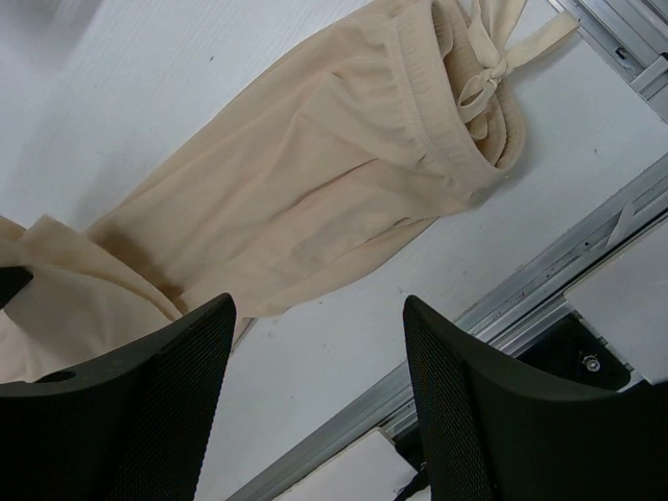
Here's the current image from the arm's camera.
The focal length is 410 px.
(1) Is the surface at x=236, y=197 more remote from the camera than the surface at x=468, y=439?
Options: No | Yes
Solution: Yes
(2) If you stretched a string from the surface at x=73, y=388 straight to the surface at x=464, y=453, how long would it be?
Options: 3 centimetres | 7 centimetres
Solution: 7 centimetres
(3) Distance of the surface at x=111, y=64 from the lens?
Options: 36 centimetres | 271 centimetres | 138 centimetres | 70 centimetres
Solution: 36 centimetres
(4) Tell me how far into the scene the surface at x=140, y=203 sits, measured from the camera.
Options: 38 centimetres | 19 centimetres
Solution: 38 centimetres
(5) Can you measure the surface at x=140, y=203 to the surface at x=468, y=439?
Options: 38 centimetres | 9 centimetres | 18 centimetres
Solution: 38 centimetres
